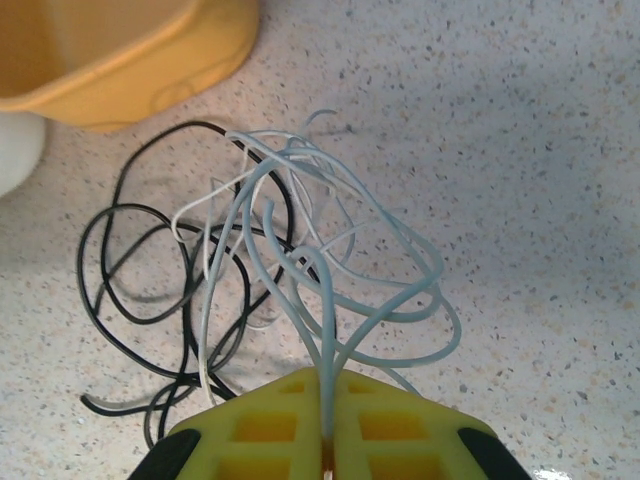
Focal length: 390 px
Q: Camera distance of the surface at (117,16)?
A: About 25.6 cm.
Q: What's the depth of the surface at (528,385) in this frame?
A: About 17.7 cm.
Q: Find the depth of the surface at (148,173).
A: About 24.0 cm.
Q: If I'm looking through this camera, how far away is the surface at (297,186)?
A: About 21.6 cm.
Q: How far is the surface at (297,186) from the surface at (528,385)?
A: About 14.9 cm.
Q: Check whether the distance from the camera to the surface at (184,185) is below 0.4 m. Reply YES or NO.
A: YES.
